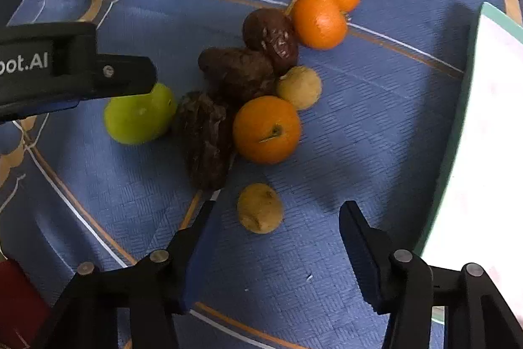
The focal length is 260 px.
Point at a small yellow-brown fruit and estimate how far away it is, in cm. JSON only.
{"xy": [299, 86], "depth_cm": 13.5}
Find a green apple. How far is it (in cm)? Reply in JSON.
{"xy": [133, 119], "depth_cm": 12.6}
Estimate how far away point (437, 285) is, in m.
0.061
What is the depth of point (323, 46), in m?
0.149
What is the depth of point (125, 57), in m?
0.093
